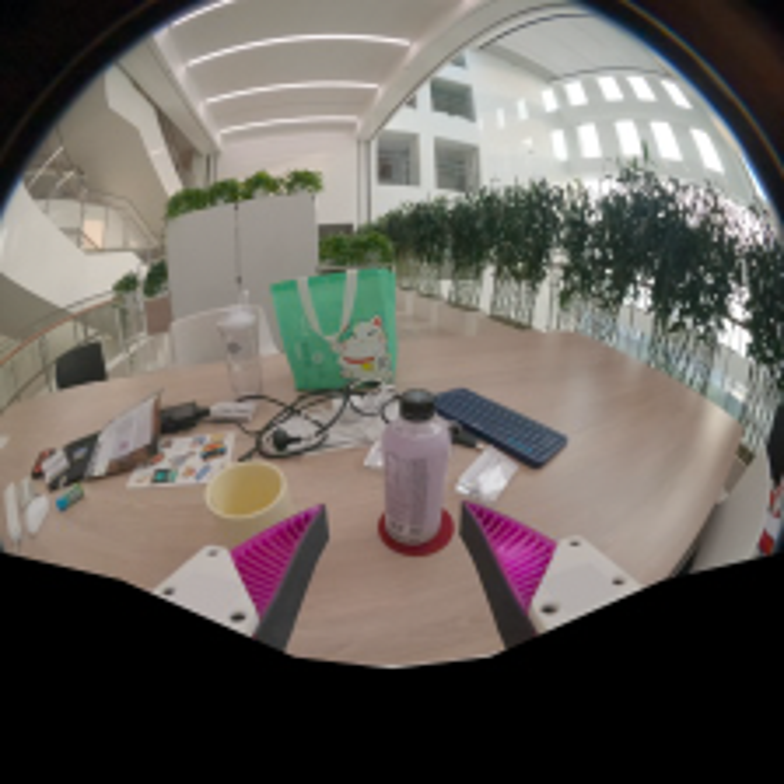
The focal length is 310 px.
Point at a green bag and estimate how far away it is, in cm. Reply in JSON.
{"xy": [337, 330], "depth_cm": 62.8}
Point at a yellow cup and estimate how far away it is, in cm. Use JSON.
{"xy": [250, 495], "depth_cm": 32.2}
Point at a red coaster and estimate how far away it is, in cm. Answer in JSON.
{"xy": [446, 526], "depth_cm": 33.5}
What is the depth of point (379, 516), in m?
0.35
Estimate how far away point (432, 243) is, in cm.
384.9
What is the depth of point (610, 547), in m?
0.26
